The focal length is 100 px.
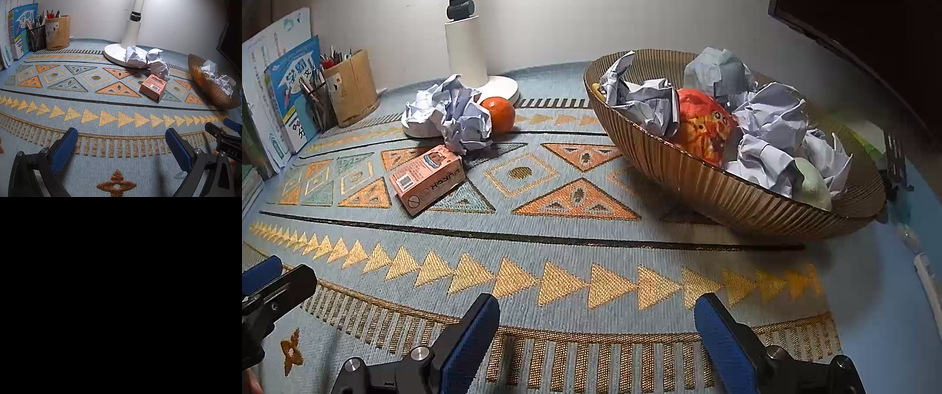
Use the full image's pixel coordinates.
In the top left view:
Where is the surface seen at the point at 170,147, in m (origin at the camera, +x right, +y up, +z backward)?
(0.052, -0.051, -0.093)

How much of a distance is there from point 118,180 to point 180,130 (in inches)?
5.19

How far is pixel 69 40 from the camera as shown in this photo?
32.1 centimetres

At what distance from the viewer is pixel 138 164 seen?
113mm

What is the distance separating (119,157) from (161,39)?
1.423ft

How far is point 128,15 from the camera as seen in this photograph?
0.293 meters

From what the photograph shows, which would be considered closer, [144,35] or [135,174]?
[135,174]

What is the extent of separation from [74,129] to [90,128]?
36mm

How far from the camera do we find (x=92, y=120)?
5.79 inches

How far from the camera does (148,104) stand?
0.190 meters

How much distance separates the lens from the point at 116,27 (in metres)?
0.330

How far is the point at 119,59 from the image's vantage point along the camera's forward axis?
0.257 m

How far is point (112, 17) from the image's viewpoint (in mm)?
301

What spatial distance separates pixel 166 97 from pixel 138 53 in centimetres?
18.3

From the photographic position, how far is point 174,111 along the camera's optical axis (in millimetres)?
189

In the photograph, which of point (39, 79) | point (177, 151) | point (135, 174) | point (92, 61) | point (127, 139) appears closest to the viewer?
point (177, 151)

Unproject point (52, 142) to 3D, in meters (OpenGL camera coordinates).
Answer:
(-0.091, -0.058, -0.108)

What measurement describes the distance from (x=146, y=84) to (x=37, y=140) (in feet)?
0.682

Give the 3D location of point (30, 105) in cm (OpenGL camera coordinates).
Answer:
(-16.1, -1.2, -13.5)

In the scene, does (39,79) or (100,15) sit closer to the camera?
(39,79)

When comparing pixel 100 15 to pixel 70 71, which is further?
pixel 100 15

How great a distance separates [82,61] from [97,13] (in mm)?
213

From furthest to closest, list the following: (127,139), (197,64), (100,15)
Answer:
(197,64) > (100,15) > (127,139)
